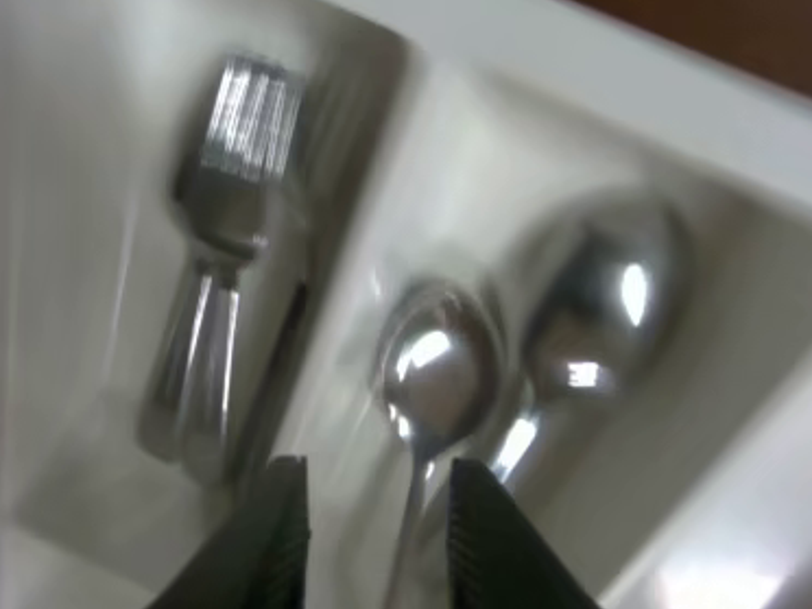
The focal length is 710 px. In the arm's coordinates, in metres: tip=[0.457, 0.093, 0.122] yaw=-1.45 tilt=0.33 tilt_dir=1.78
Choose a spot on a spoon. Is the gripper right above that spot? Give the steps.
Spoon: pixel (442, 354)
Going straight down, the gripper lands at: (516, 169)
Gap right in the image ~ -0.017 m
Gap up in the image ~ -0.065 m
Image right, in the arm's axes = (cos(yaw), sin(yaw)) = (cos(-1.45), sin(-1.45)) = (0.121, -0.993)
Image up, in the arm's axes = (-sin(yaw), cos(yaw)) = (0.993, 0.121)
Move = gap right * image right + gap up * image up = -0.017 * (0.121, -0.993) + (-0.065) * (0.993, 0.121) = (-0.067, 0.009) m
Target = tip + move = (0.457, 0.093) + (-0.067, 0.009) = (0.390, 0.102) m
Distance to move = sqrt((-0.067)**2 + 0.009**2) = 0.068 m
Lined up (within 0.02 m)? 0.068 >= 0.02, so no
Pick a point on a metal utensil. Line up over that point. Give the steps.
Metal utensil: pixel (232, 171)
Going straight down, the gripper lands at: (516, 169)
Gap right in the image ~ -0.086 m
Gap up in the image ~ -0.008 m
Image right, in the arm's axes = (cos(yaw), sin(yaw)) = (cos(-1.45), sin(-1.45)) = (0.121, -0.993)
Image up, in the arm's axes = (-sin(yaw), cos(yaw)) = (0.993, 0.121)
Move = gap right * image right + gap up * image up = -0.086 * (0.121, -0.993) + (-0.008) * (0.993, 0.121) = (-0.018, 0.084) m
Target = tip + move = (0.457, 0.093) + (-0.018, 0.084) = (0.439, 0.177) m
Distance to move = sqrt((-0.018)**2 + 0.084**2) = 0.086 m
Lined up already (within 0.02 m)? 0.086 >= 0.02, so no
